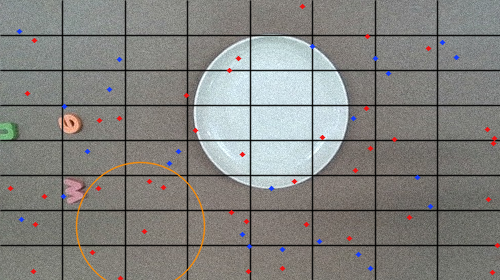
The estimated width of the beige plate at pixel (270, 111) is 0.200 m.
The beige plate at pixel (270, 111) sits 0.524 m from the camera.
